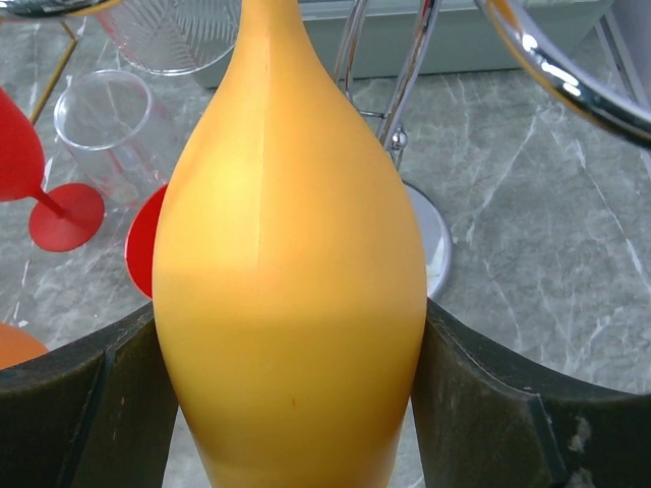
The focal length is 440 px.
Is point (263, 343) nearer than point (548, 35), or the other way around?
point (263, 343)

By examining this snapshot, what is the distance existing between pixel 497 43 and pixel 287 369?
437 mm

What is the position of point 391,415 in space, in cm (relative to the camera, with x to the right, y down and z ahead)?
(1.5, 4.0, 10.4)

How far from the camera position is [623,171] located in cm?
43.0

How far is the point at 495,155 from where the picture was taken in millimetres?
441

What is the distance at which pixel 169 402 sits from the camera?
0.380 feet

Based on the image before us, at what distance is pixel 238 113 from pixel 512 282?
1.192 ft

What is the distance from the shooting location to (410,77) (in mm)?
228

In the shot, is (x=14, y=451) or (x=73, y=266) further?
(x=73, y=266)

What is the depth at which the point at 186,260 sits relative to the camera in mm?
86

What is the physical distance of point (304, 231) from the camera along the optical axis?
0.081m

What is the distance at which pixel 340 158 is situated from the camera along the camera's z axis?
0.275ft

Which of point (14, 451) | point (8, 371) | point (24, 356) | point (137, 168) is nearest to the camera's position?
point (14, 451)

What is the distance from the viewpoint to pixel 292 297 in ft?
0.268

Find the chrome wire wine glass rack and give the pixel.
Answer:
[588, 102]

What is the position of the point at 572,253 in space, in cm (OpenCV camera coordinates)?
(22.1, 0.9, 39.9)

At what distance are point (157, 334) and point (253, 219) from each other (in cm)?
4.6

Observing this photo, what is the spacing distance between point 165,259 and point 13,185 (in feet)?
1.016
